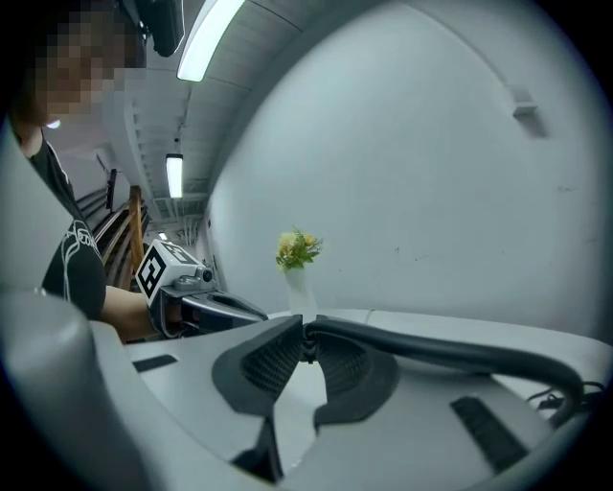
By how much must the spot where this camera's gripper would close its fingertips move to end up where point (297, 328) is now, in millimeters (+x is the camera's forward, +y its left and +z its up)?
(-8, 1, -9)

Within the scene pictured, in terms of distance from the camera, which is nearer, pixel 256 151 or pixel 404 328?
pixel 404 328

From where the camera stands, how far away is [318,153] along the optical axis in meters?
0.583

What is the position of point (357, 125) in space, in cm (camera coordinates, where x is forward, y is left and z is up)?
(43.7, -18.8, 44.9)

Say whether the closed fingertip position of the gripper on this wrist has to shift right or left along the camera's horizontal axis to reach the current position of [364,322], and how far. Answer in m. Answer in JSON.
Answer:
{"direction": "right", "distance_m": 0.194}

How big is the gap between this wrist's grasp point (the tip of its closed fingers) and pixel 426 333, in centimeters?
41.5

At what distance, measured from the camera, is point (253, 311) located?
0.175 metres

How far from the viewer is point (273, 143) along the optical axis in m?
0.798

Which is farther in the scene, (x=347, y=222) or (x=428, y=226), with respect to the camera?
(x=347, y=222)

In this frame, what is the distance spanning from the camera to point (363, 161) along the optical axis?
1.500ft

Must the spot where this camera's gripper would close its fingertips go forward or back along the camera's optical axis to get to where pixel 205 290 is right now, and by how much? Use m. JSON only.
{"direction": "forward", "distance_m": 0.081}

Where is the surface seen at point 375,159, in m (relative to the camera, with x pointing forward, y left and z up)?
(0.426, -0.233, 0.290)

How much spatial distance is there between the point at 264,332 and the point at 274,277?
96.7 cm

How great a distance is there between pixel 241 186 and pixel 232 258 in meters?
0.915

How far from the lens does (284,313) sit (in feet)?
2.080

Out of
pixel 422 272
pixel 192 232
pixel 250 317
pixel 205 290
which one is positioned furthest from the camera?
pixel 192 232

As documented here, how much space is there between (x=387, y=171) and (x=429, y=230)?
0.230 m

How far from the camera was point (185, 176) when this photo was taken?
1.951 metres

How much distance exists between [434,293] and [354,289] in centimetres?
29.0

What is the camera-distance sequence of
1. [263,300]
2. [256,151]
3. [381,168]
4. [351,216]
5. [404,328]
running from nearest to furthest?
1. [404,328]
2. [381,168]
3. [351,216]
4. [256,151]
5. [263,300]

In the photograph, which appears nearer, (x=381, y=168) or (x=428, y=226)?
(x=428, y=226)

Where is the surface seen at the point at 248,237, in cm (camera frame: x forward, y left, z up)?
(121.3, 51.9, 6.3)

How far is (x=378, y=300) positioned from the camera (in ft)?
1.605

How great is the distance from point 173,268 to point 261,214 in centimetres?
90.2

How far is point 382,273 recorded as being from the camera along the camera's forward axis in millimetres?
472

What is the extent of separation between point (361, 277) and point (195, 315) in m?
0.525

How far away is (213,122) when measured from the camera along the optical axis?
1189 mm
